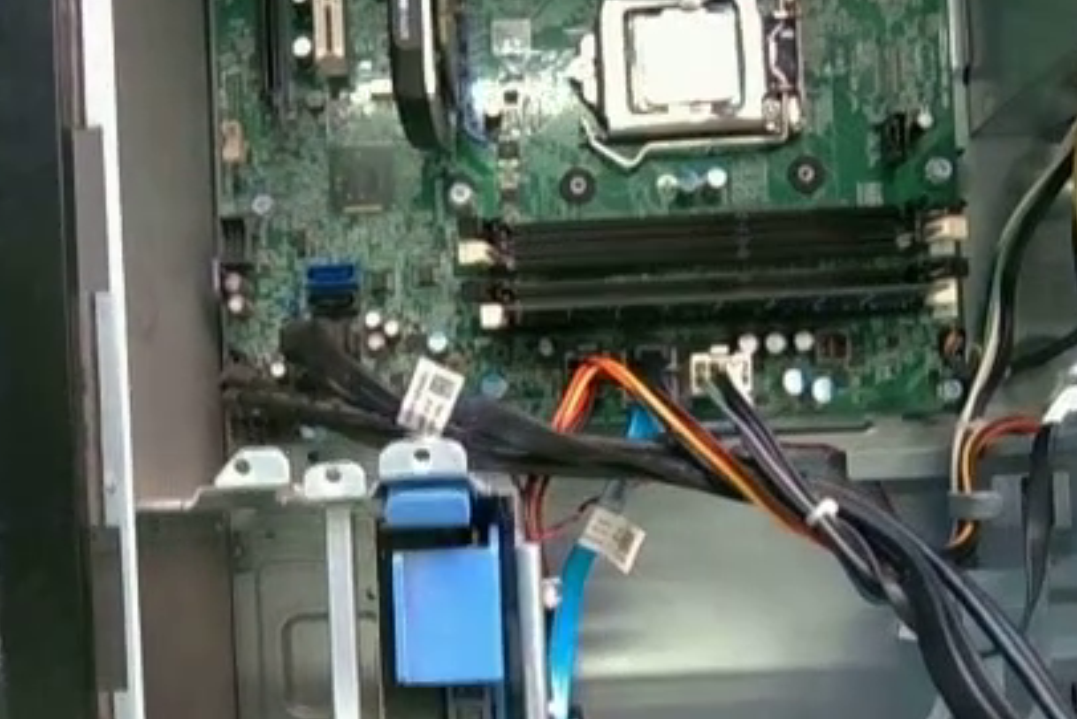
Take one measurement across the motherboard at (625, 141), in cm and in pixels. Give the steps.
Actual span: about 24.2 cm
Endpoints: (221, 141), (956, 141)
Apparent span = 956 - 221 = 735 px
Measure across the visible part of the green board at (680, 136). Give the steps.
Actual span: about 24.0 cm
Endpoints: (224, 136), (953, 136)
Apparent span = 953 - 224 = 729 px
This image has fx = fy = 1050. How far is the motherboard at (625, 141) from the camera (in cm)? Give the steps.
Distance from the camera = focal length * actual span / apparent span = 1050 * 24.2 / 735 = 34.6 cm
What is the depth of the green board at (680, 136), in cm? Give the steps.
Distance from the camera = focal length * actual span / apparent span = 1050 * 24.0 / 729 = 34.6 cm
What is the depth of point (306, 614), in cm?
36.4
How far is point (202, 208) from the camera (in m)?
0.341
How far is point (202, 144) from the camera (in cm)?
34.2
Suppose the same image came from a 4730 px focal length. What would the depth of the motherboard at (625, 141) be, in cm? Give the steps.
Distance from the camera = focal length * actual span / apparent span = 4730 * 24.2 / 735 = 155.7 cm
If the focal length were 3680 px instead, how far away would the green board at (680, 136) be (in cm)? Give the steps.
Distance from the camera = focal length * actual span / apparent span = 3680 * 24.0 / 729 = 121.2 cm
